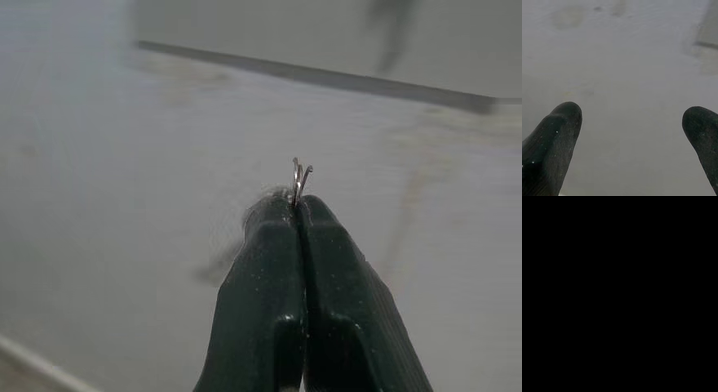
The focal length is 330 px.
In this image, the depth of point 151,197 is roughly 38.4 cm.
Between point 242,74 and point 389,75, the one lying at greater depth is point 242,74.
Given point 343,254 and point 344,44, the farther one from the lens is point 344,44.
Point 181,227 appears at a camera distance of 38.3 cm.
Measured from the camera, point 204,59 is 28.6 cm away.
